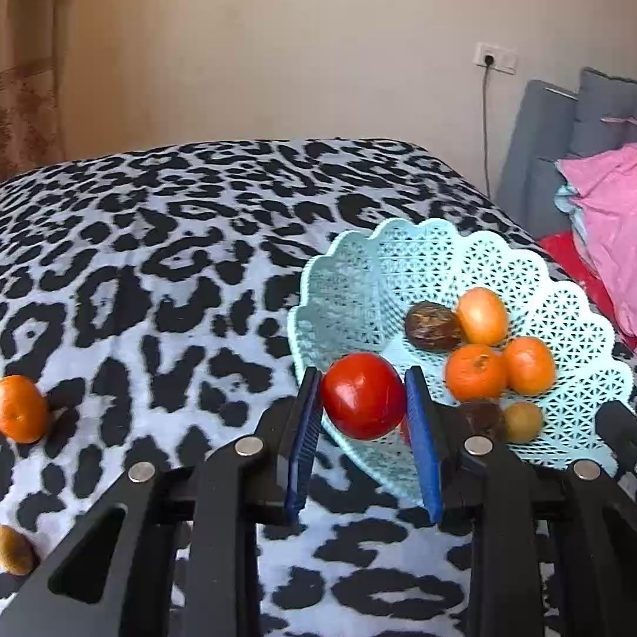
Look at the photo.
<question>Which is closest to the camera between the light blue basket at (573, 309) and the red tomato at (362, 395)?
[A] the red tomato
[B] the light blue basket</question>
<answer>A</answer>
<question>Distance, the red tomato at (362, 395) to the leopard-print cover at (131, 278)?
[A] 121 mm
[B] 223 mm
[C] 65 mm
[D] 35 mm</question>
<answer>B</answer>
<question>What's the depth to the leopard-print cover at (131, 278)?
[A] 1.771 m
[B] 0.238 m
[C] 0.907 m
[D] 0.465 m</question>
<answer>B</answer>
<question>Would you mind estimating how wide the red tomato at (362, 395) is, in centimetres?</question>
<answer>2.7 cm</answer>
